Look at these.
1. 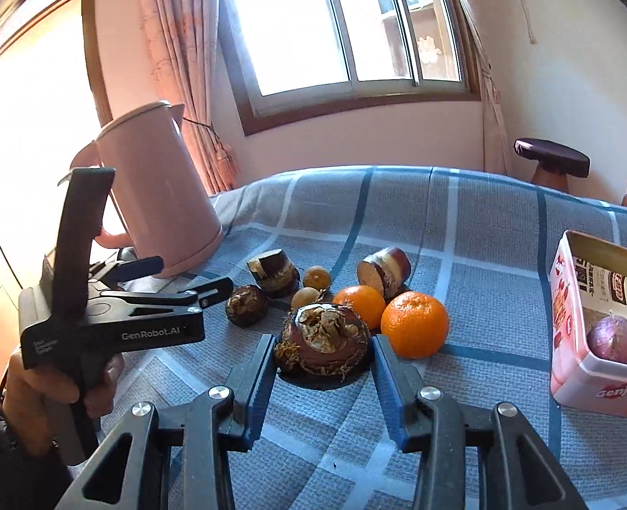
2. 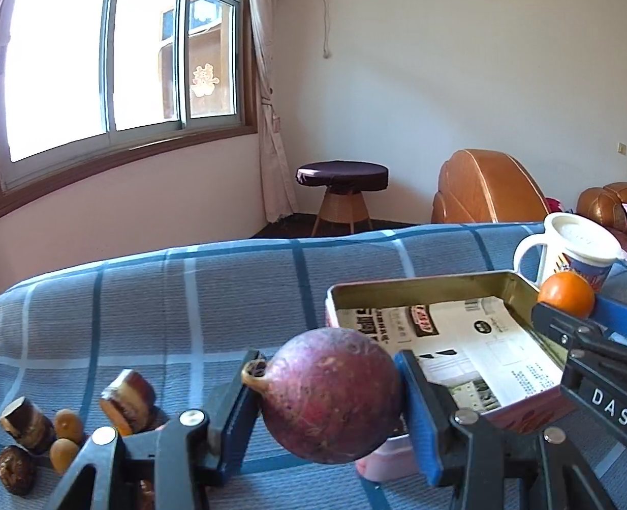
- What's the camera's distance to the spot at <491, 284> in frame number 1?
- about 200 mm
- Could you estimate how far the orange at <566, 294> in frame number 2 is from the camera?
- about 135 mm
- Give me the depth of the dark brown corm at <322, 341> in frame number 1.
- about 104 mm
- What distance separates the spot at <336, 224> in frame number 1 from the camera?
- about 312 mm
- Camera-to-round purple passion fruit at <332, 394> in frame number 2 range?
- about 84 mm
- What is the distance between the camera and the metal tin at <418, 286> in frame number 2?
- about 270 mm
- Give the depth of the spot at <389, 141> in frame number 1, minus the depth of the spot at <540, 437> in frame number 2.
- 1308 mm
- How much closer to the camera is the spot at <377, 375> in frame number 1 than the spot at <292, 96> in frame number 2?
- 2172 mm
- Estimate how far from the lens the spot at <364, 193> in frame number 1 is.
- about 311 mm
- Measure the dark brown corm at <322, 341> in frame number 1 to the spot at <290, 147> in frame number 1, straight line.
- about 1152 mm
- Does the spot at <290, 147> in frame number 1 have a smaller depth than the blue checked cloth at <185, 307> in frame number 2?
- no
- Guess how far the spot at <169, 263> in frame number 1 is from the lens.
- about 331 mm
